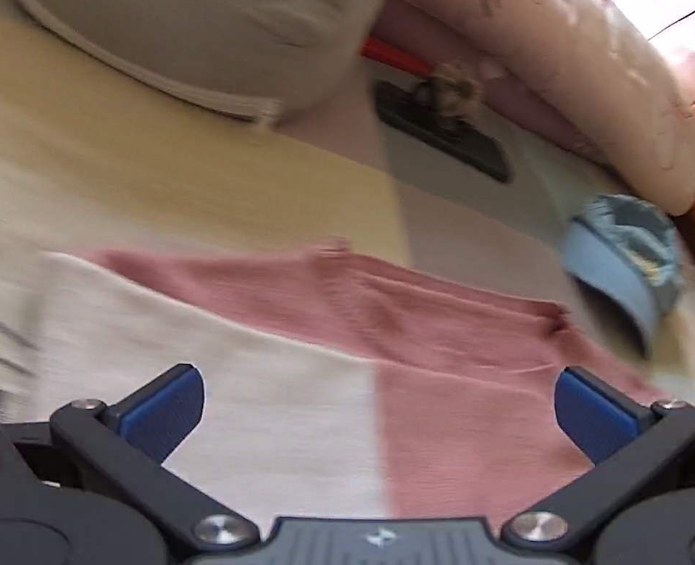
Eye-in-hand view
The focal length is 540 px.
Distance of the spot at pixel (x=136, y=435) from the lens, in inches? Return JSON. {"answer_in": 4}
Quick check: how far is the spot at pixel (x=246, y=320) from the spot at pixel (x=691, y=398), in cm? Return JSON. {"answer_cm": 49}
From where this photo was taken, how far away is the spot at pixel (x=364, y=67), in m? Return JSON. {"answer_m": 0.54}
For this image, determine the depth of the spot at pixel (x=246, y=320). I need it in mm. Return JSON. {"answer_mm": 251}
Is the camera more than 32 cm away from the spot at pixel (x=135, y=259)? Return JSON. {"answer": false}
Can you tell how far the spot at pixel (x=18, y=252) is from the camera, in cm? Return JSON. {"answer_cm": 21}
